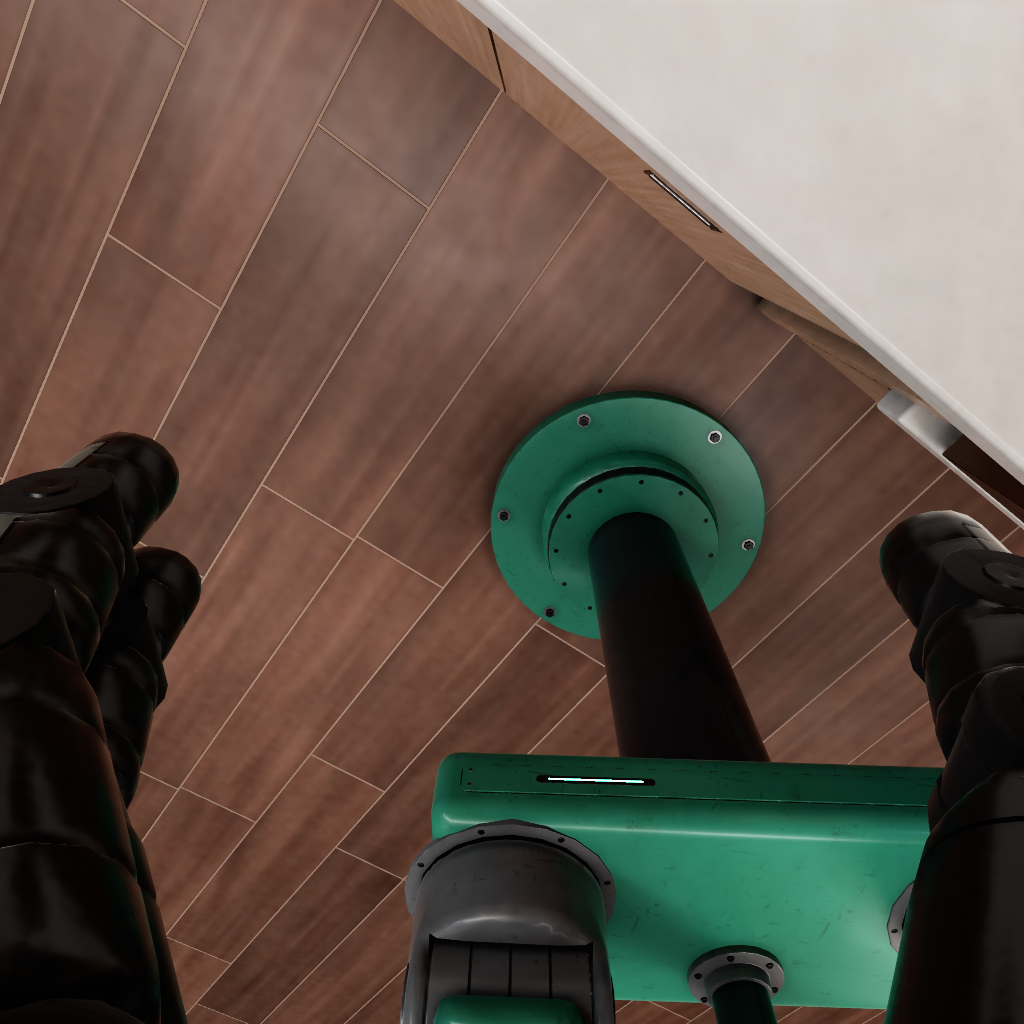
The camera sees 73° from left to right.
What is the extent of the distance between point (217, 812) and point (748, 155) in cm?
197.4

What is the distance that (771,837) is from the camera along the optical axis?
0.570m

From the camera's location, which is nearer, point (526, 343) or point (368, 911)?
point (526, 343)

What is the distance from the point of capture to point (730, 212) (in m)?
0.309

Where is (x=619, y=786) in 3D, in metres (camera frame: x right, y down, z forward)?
(0.093, 0.237, 0.594)

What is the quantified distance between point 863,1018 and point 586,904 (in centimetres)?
228.0

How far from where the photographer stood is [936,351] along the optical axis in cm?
33.3

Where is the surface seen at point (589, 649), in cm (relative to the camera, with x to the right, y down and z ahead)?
(17.4, 30.9, 154.8)

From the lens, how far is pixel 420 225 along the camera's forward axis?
3.841 ft

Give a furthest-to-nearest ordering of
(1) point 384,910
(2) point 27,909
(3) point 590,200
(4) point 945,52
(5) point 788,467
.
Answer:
(1) point 384,910 → (5) point 788,467 → (3) point 590,200 → (4) point 945,52 → (2) point 27,909

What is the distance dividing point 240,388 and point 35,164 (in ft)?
1.537

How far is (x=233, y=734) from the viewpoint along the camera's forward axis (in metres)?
1.680

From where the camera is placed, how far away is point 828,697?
5.229 ft

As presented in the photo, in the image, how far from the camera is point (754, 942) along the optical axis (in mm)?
628

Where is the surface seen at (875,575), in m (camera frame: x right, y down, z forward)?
(0.765, 0.134, 1.450)

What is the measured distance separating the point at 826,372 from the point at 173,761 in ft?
5.697

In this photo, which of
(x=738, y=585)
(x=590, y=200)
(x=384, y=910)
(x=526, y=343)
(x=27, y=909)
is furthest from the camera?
(x=384, y=910)

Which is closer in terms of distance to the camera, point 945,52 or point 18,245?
point 945,52

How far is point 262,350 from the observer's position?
126.9 cm

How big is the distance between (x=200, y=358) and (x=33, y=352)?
31.1cm

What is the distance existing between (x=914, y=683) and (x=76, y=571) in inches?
71.55

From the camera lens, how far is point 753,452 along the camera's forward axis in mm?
1336

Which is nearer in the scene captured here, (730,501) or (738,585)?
(730,501)
